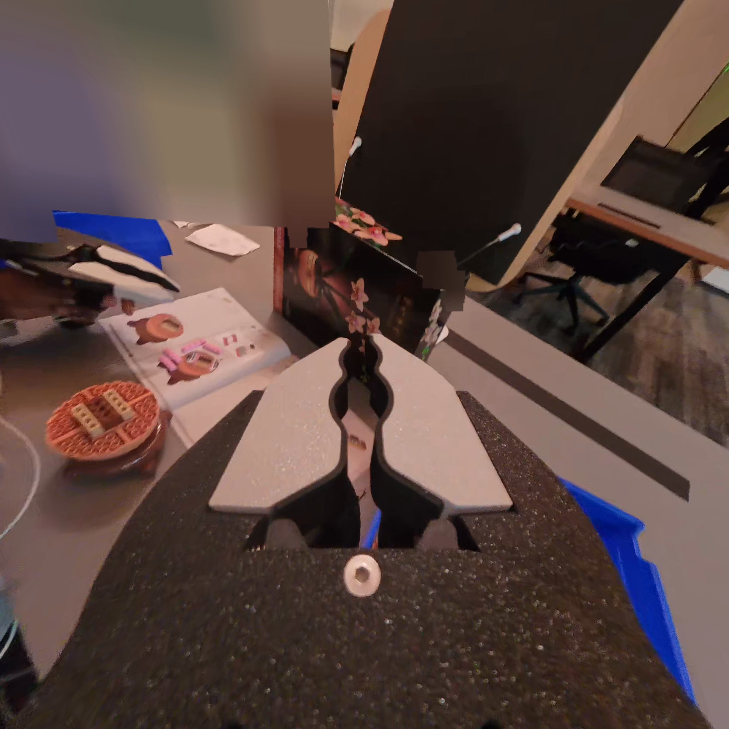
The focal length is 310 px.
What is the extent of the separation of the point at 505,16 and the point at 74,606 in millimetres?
649

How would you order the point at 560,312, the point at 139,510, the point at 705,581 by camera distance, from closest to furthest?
the point at 139,510, the point at 705,581, the point at 560,312

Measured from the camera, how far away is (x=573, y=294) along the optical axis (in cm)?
203.6

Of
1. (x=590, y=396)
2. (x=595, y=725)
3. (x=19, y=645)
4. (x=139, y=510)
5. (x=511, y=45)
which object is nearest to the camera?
(x=595, y=725)

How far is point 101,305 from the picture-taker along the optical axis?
0.345 meters

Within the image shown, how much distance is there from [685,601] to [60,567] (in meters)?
0.594

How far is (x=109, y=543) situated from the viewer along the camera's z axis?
0.843 ft

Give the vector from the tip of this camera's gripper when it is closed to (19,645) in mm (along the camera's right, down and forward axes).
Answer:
(-270, 231, 97)

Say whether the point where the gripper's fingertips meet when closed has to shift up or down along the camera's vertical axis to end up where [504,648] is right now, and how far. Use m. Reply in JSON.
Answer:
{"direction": "down", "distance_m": 0.049}

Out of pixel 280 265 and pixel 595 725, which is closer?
pixel 595 725

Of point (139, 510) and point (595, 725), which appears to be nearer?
point (595, 725)

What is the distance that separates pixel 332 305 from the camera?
0.408 meters

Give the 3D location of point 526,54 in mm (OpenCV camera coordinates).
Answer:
(164, -313, 309)

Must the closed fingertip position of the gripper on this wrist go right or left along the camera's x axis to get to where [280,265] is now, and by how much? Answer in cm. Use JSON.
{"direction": "left", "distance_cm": 12.3}

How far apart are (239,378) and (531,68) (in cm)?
47.2

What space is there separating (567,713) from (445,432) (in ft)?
0.163

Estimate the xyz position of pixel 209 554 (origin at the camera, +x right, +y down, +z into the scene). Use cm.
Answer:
(-2.8, 3.5, 5.6)

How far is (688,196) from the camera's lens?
175.0cm

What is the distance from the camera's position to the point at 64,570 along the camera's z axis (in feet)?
0.786

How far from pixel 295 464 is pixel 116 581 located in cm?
3.5

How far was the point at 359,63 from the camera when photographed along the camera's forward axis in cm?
40.8

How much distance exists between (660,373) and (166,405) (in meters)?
2.623

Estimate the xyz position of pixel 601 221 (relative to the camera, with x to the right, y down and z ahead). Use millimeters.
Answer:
(1064, -640, 1372)

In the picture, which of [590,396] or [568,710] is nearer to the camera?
[568,710]

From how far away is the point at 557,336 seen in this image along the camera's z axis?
1960mm

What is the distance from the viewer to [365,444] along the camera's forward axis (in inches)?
14.76

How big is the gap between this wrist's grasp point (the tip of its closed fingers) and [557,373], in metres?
0.554
